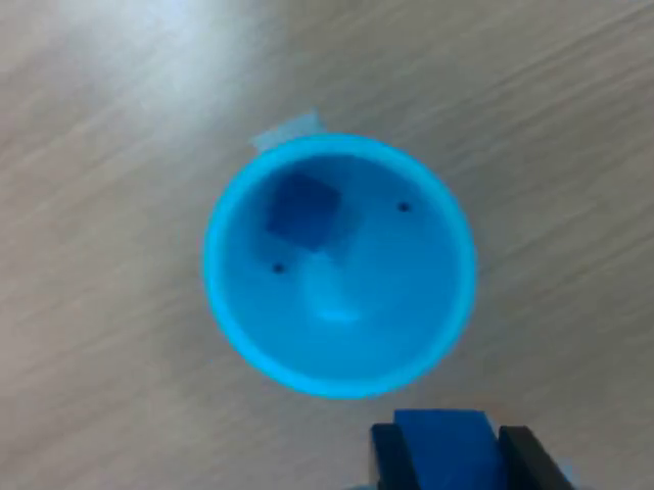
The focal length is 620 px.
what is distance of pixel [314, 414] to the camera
12.6 in

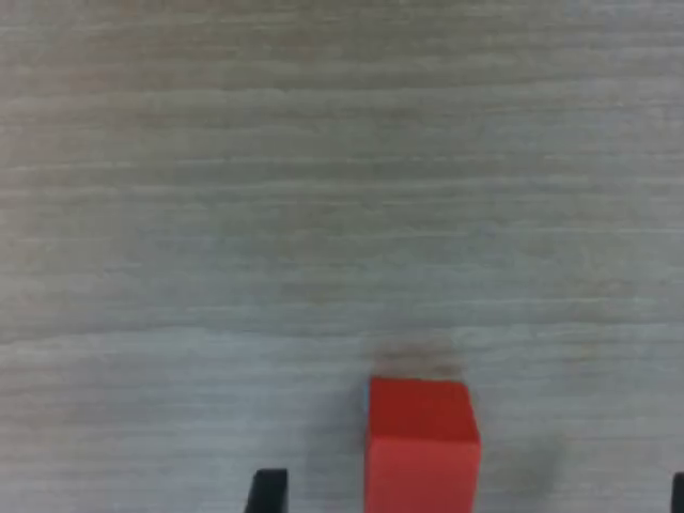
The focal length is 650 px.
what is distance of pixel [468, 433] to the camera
6.0 in

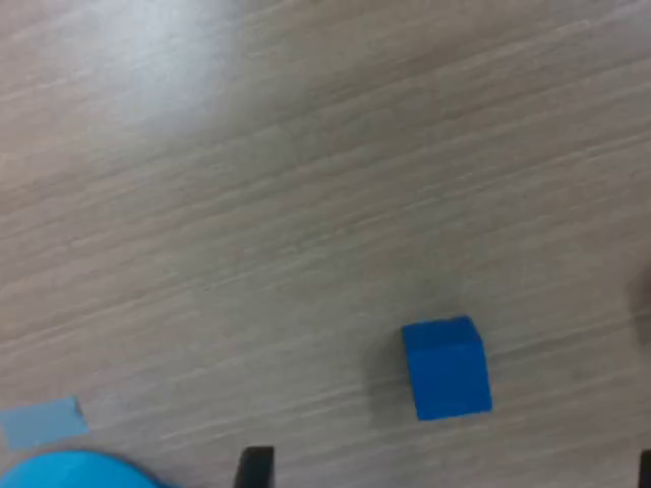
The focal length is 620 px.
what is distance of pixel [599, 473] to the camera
9.4 in

